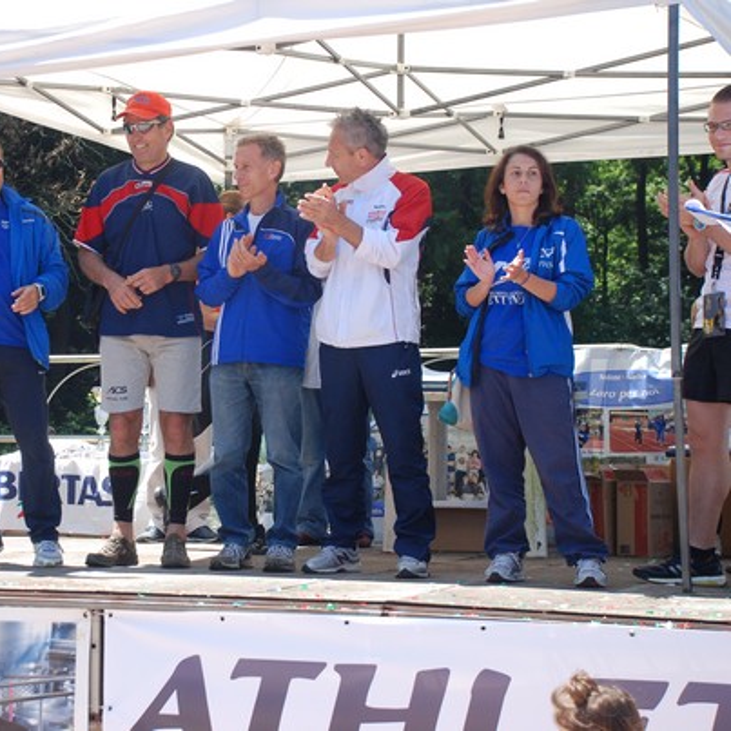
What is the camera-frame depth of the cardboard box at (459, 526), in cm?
741.0
